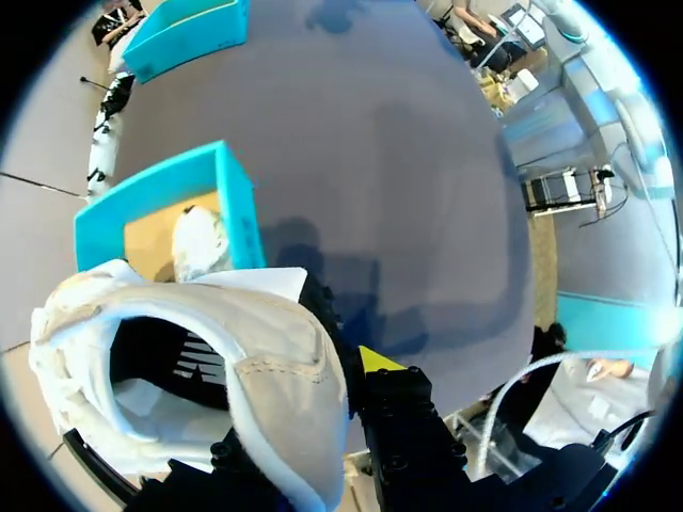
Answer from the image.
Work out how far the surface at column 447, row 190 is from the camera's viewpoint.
I'd say 16 inches.
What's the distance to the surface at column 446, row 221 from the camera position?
Approximately 16 inches.
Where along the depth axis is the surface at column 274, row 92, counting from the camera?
13 inches.
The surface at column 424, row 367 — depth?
That's 16 inches.
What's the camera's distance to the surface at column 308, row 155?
Its depth is about 14 inches.
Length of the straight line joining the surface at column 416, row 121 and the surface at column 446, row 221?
Somewhere around 9 inches.
